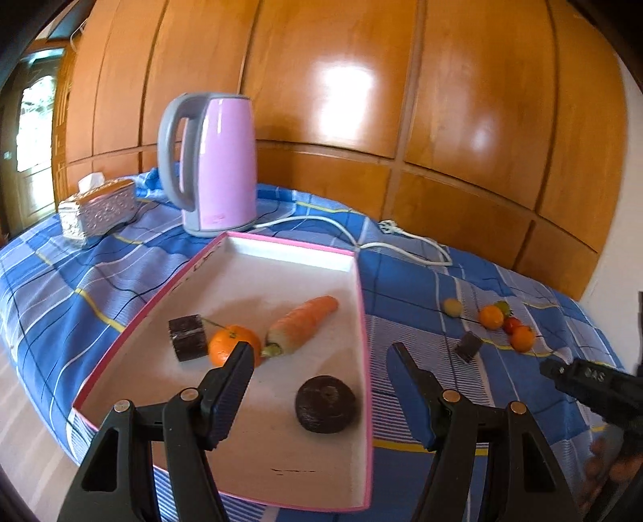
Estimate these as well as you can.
Would the dark block at (188,337) be cut away before the middle if you cropped the photo bit by bit from its right side?
1: yes
2: no
=> 2
Which side of the kettle would I tap, left or right as seen in the image, to move it closer to the dark round fruit at (324,403)?
1: left
2: right
=> 1
From the camera's view, which way should the dark block at (188,337) not be slid if it is meant to get closer to the carrot sideways: right or left?
1: left
2: right
=> 1
Would `dist(the dark round fruit at (324,403)) < dist(the kettle)` evaluate to true, with dist measured from the camera?
1: yes
2: no
=> 1
In a depth map from this camera where larger values mean farther, would the dark block at (188,337) have a smaller value than the kettle?
1: no
2: yes
=> 2
To help someone find the kettle, should I tell them to look left of the dark round fruit at (324,403) in the image?
1: no
2: yes
=> 2
